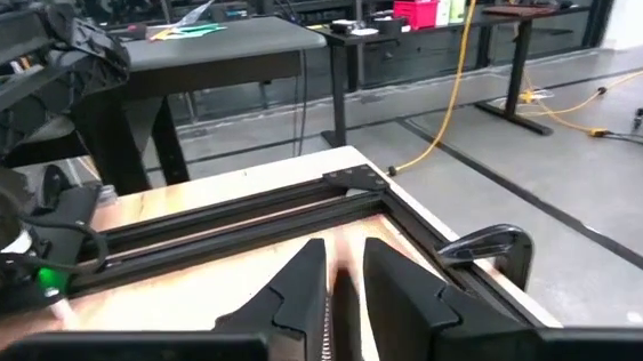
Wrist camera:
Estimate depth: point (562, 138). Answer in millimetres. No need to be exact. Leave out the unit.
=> 2488
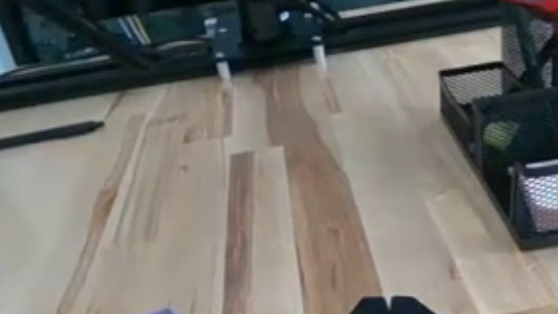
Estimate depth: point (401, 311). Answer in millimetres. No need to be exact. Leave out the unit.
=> 95
